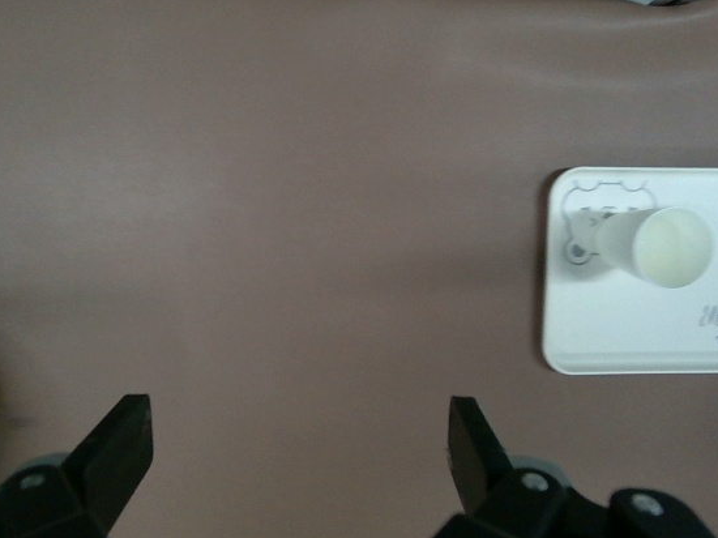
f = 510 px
Hand cam up/down from the tool axis for the cup at pixel (662, 246): up
the cup at pixel (662, 246) distance from viewpoint: 45 centimetres
lateral correction for the cup at pixel (662, 246): right
